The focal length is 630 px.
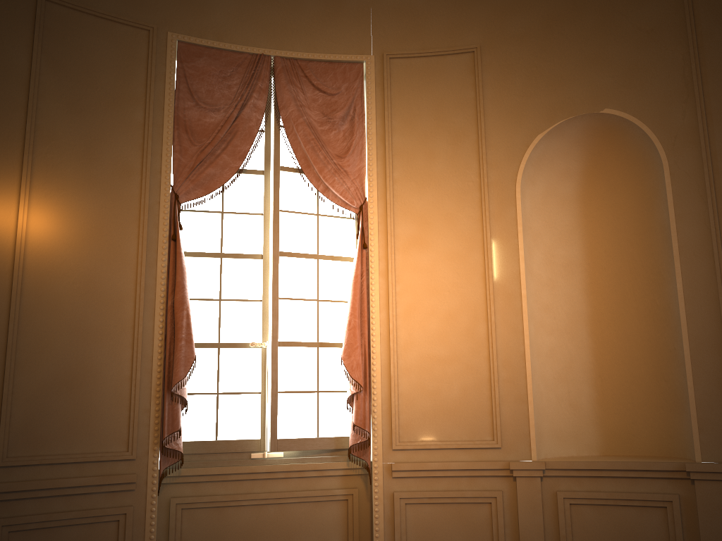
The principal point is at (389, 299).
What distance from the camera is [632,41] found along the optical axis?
13.5 feet

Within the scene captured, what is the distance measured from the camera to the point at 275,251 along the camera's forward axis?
168 inches

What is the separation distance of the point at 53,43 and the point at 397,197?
92.0 inches

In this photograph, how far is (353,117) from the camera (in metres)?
4.46

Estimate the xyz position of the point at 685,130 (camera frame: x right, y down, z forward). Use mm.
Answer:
(1824, -1041, 3856)

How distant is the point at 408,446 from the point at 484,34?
9.68 feet

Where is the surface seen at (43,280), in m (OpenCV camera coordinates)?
(-1.99, -0.11, 3.58)

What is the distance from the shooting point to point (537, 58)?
14.3ft

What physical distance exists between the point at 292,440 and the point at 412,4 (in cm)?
325

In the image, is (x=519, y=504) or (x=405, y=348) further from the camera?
(x=405, y=348)

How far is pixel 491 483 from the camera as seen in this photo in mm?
3962

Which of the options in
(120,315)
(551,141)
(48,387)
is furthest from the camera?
(551,141)

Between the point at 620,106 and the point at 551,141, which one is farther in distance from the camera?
the point at 551,141

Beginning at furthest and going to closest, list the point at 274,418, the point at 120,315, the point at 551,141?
the point at 551,141, the point at 274,418, the point at 120,315

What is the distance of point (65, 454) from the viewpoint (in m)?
3.51

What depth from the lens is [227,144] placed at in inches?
166

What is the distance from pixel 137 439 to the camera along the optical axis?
3.70 metres

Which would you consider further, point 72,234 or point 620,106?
point 620,106

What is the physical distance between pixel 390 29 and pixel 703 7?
2.08m

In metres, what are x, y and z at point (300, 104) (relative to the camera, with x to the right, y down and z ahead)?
(-0.63, -1.38, 4.44)

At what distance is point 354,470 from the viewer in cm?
424

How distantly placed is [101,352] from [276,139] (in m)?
1.85

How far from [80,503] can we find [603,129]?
13.2 ft
